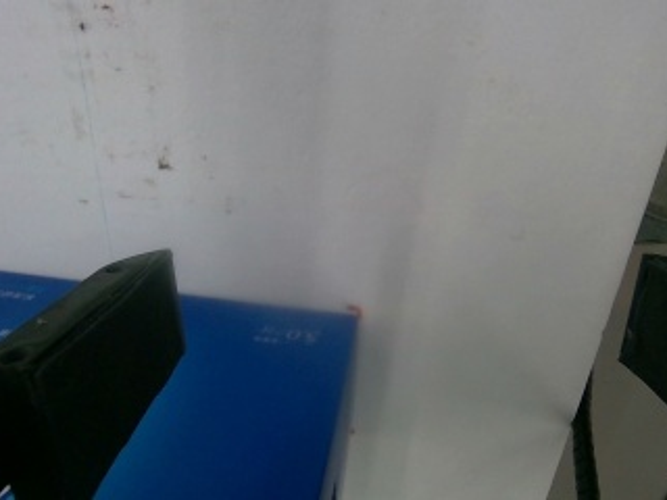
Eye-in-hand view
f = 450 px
| nearest pick (point <528, 30>, point <513, 361>) | point <528, 30> |
| camera-to-point <565, 238> distance | 235mm |
| camera-to-point <413, 188> distance | 237mm |
| distance camera to point <657, 88> | 201mm |
| camera range to point <294, 396> | 207mm |
| point <307, 71> z-depth | 224mm |
